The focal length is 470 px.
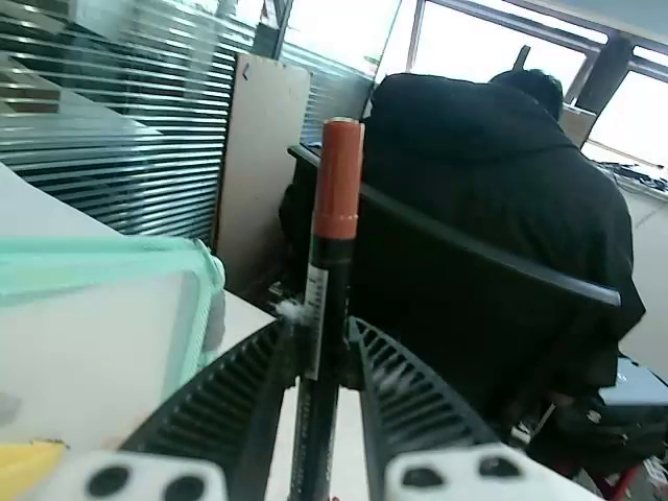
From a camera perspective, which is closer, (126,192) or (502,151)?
(502,151)

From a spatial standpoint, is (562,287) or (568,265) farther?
(568,265)

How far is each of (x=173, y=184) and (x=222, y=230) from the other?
6.61 inches

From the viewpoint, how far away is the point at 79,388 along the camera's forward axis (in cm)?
39.3

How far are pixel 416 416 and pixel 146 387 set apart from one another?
389 mm

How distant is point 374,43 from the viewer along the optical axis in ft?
6.131

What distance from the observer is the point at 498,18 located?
75.14 inches

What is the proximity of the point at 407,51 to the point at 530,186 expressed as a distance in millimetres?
1574

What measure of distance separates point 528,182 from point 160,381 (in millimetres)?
569

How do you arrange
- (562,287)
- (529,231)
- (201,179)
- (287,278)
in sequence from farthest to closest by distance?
(201,179), (287,278), (529,231), (562,287)

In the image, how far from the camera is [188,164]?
3.892 feet

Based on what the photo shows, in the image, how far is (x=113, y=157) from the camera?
3.186ft

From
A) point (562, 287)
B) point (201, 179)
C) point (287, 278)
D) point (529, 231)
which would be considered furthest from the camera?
point (201, 179)

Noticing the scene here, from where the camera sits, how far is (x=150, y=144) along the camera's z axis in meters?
1.049

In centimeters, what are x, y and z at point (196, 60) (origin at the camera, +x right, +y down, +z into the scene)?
(-33.2, -42.9, 106.1)

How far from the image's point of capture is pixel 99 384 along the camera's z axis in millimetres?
405

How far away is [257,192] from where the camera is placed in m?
1.342

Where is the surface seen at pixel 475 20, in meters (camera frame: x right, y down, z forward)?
(0.541, -0.952, 1.952)

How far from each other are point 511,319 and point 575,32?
5.500 feet

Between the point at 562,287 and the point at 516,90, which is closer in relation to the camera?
the point at 562,287

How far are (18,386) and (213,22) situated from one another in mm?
922

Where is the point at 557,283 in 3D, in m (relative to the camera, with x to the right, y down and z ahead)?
(0.247, 0.038, 0.547)

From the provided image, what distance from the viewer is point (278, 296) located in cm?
91.3
